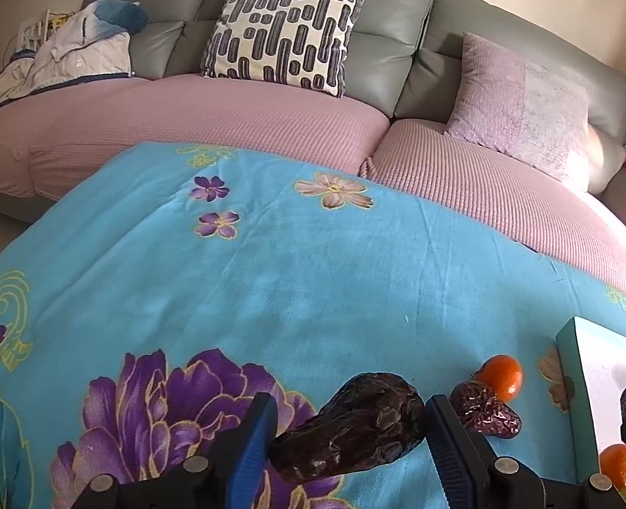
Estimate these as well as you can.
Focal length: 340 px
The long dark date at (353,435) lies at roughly 9.1 centimeters from the camera.
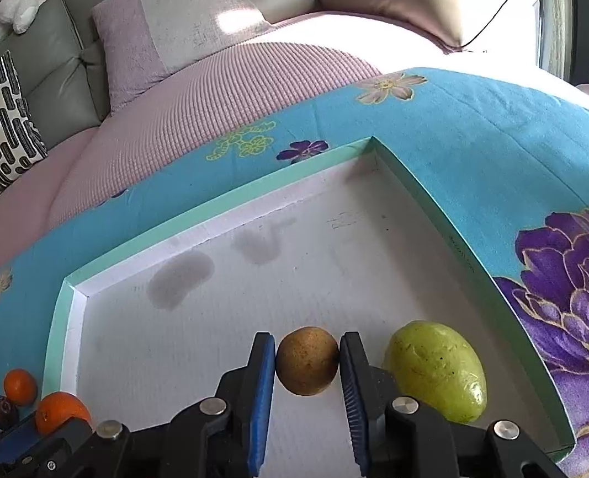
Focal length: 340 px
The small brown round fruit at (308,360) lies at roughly 11.4 centimeters from the camera.
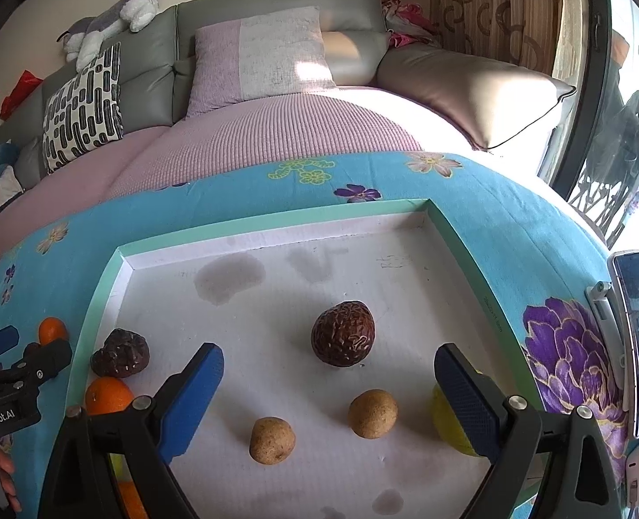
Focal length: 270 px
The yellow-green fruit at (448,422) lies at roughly 10.3 centimeters from the camera.
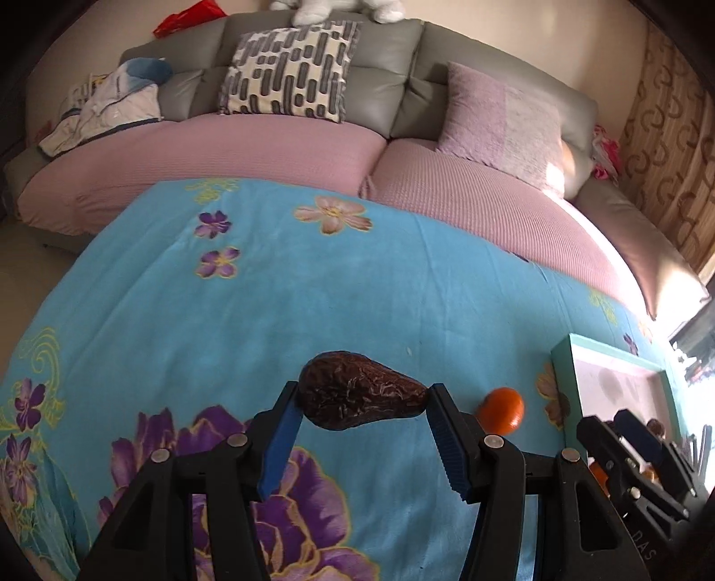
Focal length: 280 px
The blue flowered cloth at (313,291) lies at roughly 22.5 centimeters from the camera.
